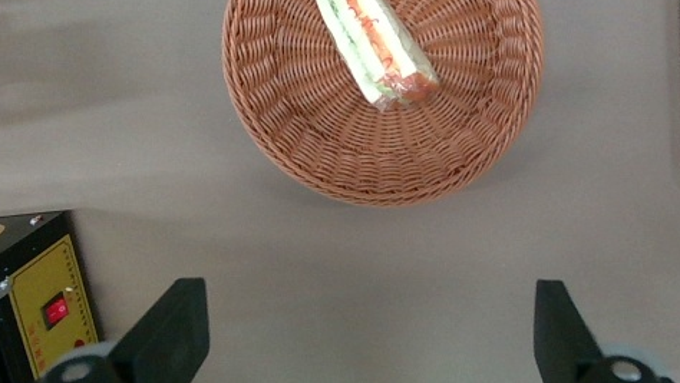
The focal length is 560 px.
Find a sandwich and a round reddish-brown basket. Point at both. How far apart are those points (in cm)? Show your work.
Sandwich: pixel (372, 35), depth ≈ 45.6 cm
Round reddish-brown basket: pixel (263, 88), depth ≈ 53.8 cm
Offset in the image plane ≈ 11.9 cm
Depth offset = 53.8 - 45.6 = 8.2 cm
Straight-line distance = √(offset in the image plane² + depth offset²) = √(11.9² + 8.2²) = 14.5 cm
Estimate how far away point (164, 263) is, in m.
0.615
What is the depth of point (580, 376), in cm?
11.0
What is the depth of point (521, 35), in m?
0.508
